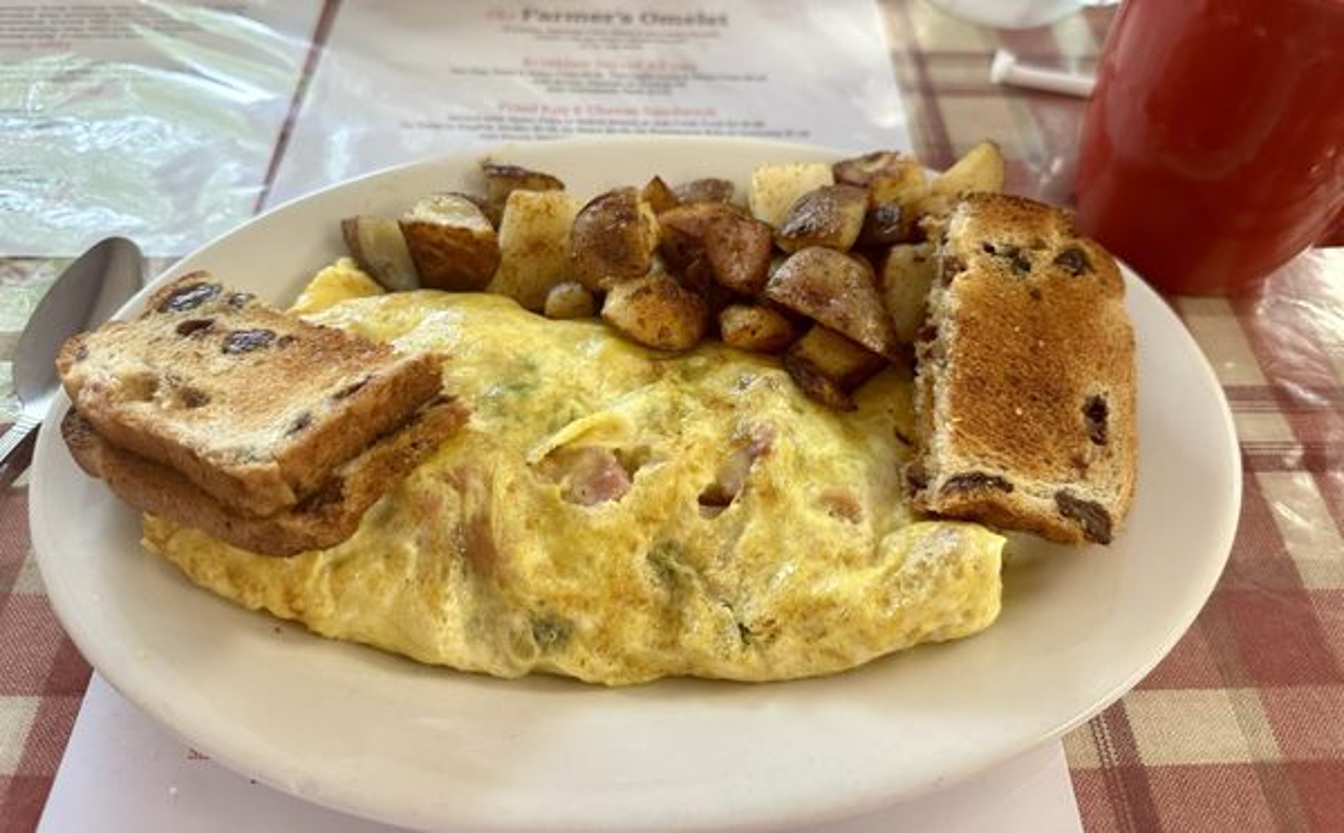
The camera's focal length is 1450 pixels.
(1) Which object, the point at (193, 623) or the point at (805, 316), has more distance to the camera? Tell me briefly.
Solution: The point at (805, 316) is deeper.
(2) What is the depth value of the diced ham piece at (588, 473)? Tell me briefly.
Solution: Depth: 0.367m.
(3) Along the viewing direction, how far away is the browned potato cube at (834, 296)? Tell me briefly.
Solution: 0.400m or so.
(4) Determine whether the point at (854, 710) is located at a distance greater than 0.2m from the camera.
Solution: Yep
(5) Give an estimate of the distance between the diced ham piece at (588, 473) and the browned potato cube at (834, 296). Tell me briefly.
Solution: 0.088m or so.
(6) Length of the straight line joining the point at (854, 710) and the point at (193, 623)? Tell me briefly.
Solution: roughly 0.160m
